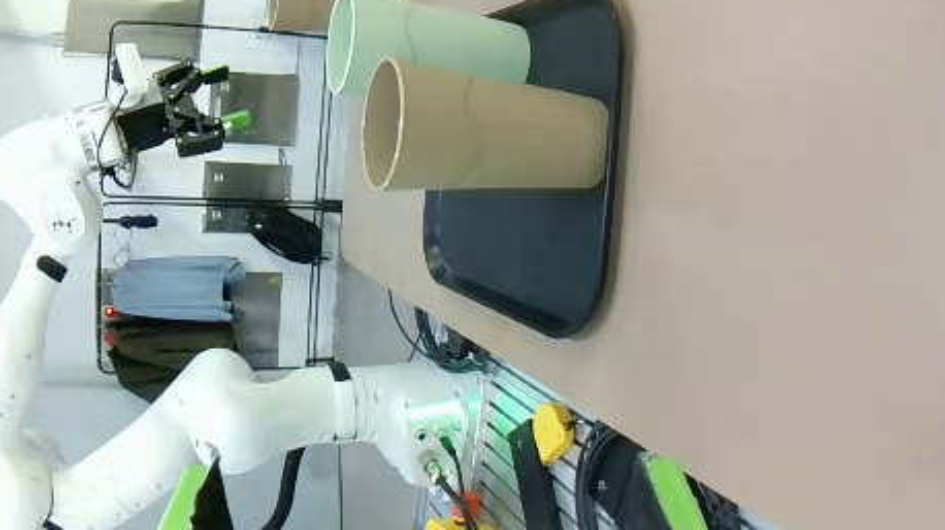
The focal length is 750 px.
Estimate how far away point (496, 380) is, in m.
0.981
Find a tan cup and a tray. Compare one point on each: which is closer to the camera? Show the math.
Tan cup: at (440, 130), depth ~ 43.9 cm
Tray: at (523, 254), depth ~ 61.8 cm
Compare the depths: 43.9 < 61.8
Closer: tan cup
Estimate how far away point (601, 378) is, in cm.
50.9
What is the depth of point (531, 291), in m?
0.602
